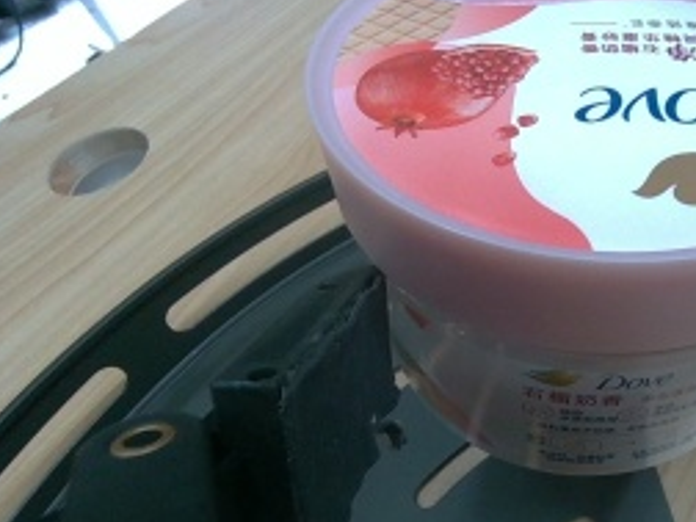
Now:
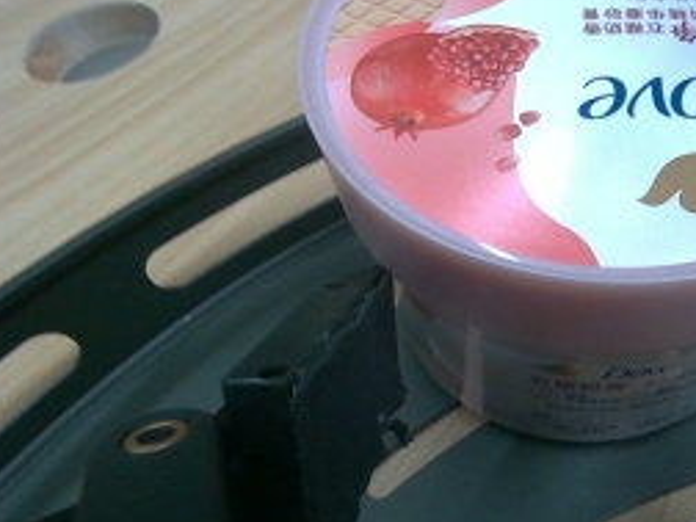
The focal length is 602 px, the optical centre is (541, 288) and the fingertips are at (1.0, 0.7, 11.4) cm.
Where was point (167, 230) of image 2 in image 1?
[183, 288]
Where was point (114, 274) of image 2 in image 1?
[146, 325]
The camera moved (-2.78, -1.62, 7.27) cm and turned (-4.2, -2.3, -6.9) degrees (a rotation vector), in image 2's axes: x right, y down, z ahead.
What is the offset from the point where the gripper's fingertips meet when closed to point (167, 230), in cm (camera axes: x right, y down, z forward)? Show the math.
Match in image 1: (183, 288)
Lens distortion: small
Without the rotation = (183, 288) rotated by (4.2, 2.3, 6.9) degrees = (218, 203)
Parallax in x = 218 - 167 = 51 px
Pixels from centre = 218 - 541 = -323 px
Depth = (focal length * move right - pixels from centre * move ahead) / parallax = (602 * (-2.78) - (-323) * 7.27) / 51 = (-1673.56 - (-2348.21)) / 51 = 674.65 / 51 = 13.2 cm
Right of the camera = (x - centre x) * depth / focal length = (167 - 541) * 13.2 / 602 = -8.2 cm
Down from the camera = (y - centre y) * depth / focal length = (230 - 288) * 13.2 / 602 = -1.3 cm
From the fingertips = (right, down, depth) - fingertips = (-8.2, -1.3, 13.2) - (1.0, 0.7, 11.4) = (-9.2, -2.0, 1.8) cm
Between the fingers? no
